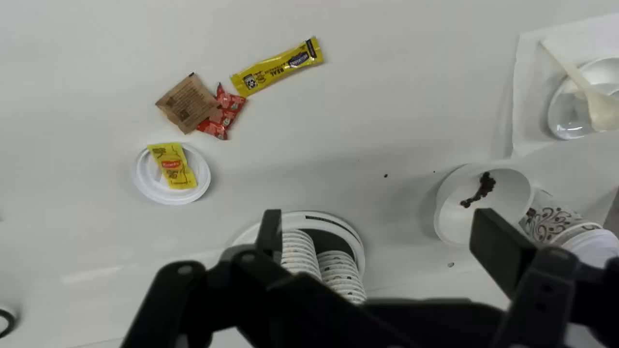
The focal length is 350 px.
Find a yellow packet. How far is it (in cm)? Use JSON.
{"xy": [277, 66], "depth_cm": 40.4}
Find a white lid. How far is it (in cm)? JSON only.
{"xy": [145, 178], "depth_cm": 45.9}
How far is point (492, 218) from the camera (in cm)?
14.3
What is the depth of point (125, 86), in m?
0.40
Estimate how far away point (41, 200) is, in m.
0.47
